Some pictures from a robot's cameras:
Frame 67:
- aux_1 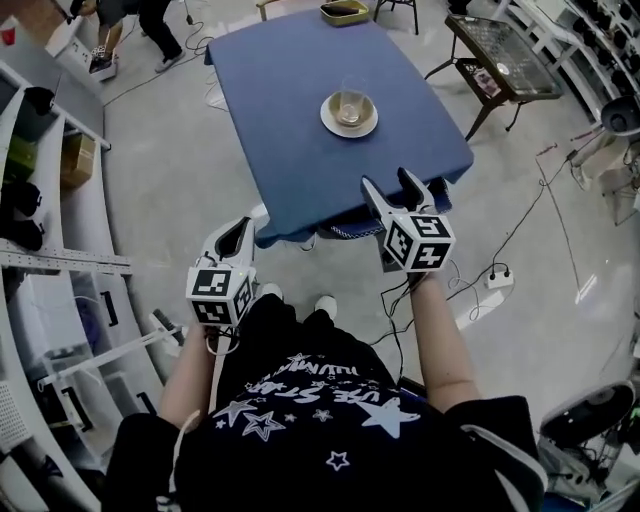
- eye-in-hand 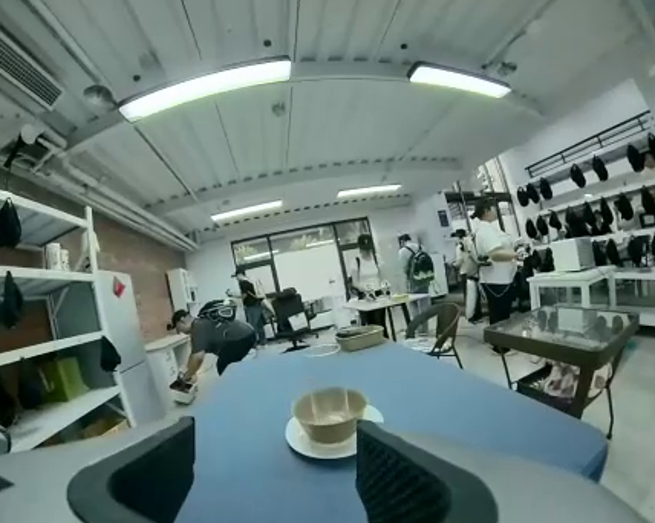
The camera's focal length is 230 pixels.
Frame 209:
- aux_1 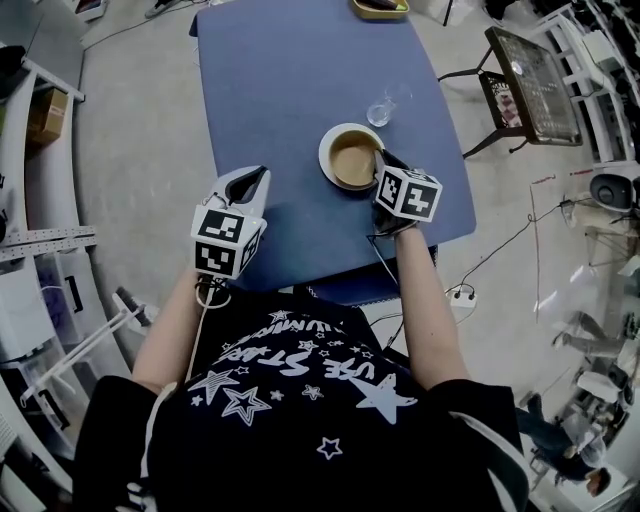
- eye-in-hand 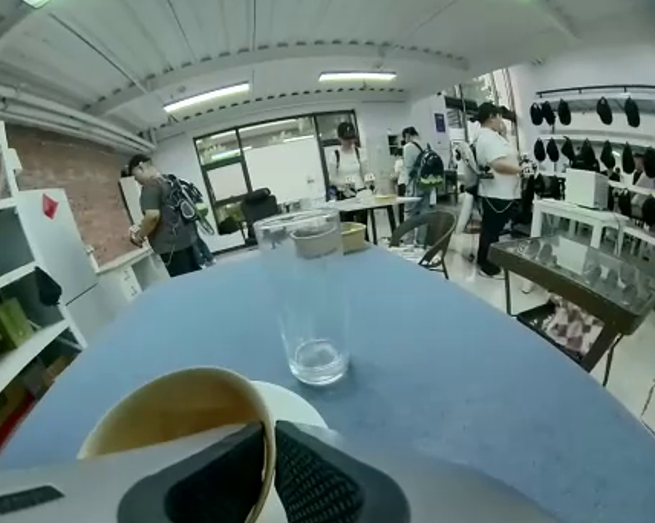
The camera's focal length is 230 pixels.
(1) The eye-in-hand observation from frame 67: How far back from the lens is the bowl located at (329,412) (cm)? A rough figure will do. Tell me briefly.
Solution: About 32 cm from the camera.
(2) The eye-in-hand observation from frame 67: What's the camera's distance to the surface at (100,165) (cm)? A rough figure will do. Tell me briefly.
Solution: Its depth is about 184 cm.
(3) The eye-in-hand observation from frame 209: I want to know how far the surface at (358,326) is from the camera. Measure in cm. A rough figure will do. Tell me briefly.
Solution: 27 cm, roughly.
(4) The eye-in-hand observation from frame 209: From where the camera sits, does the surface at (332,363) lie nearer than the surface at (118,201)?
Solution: Yes
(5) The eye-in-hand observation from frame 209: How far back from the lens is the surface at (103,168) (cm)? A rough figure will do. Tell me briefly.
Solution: Its depth is about 244 cm.
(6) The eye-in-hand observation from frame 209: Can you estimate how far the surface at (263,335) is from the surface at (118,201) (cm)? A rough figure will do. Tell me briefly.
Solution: It's about 414 cm.
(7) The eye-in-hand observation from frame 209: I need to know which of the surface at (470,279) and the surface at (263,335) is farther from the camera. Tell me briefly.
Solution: The surface at (470,279) is the more distant one.
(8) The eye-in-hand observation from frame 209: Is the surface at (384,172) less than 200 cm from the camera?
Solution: No
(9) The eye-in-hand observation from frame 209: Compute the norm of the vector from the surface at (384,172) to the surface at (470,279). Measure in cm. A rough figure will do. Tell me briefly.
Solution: They're about 336 cm apart.
